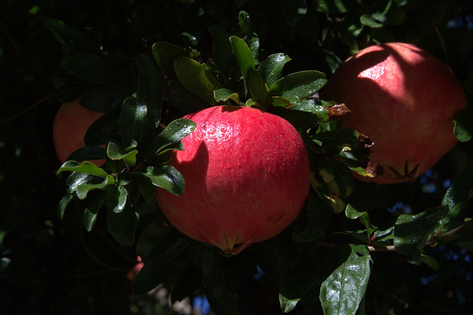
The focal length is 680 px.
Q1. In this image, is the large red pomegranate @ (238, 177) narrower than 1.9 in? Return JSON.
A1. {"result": false}

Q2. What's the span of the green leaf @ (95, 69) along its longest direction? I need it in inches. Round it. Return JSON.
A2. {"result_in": 2}

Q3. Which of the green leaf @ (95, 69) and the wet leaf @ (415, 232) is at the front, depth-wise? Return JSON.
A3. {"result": "wet leaf"}

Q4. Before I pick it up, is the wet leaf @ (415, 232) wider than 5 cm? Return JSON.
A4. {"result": false}

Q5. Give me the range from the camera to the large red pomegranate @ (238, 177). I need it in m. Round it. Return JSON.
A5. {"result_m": 0.39}

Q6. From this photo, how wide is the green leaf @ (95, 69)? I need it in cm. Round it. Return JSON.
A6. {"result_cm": 2}

